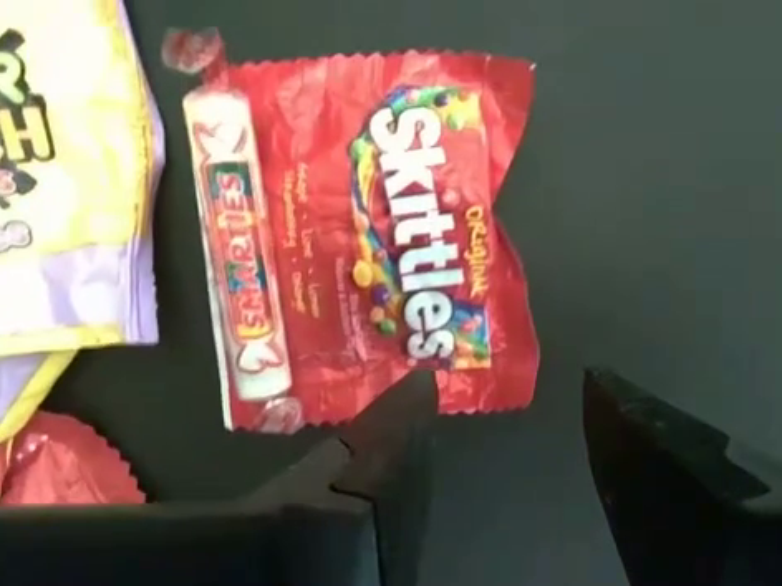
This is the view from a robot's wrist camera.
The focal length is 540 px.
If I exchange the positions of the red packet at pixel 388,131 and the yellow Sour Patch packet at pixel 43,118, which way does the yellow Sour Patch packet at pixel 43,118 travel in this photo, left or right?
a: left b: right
b
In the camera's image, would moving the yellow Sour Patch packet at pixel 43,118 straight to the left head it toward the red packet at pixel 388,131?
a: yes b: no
b
